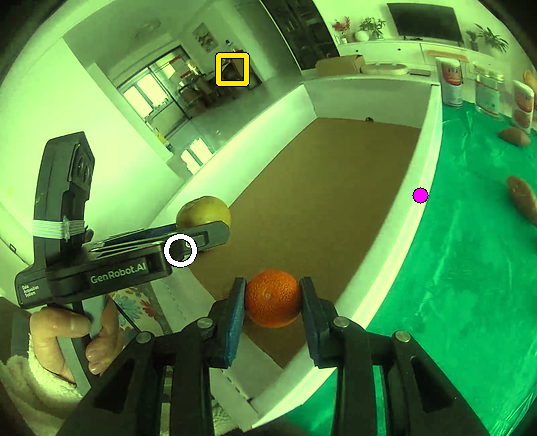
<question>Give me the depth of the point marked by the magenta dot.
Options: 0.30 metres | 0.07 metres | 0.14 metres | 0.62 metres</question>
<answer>0.14 metres</answer>
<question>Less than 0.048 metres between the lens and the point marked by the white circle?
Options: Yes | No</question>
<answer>No</answer>
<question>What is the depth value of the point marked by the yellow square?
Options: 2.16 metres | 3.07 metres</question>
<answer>3.07 metres</answer>
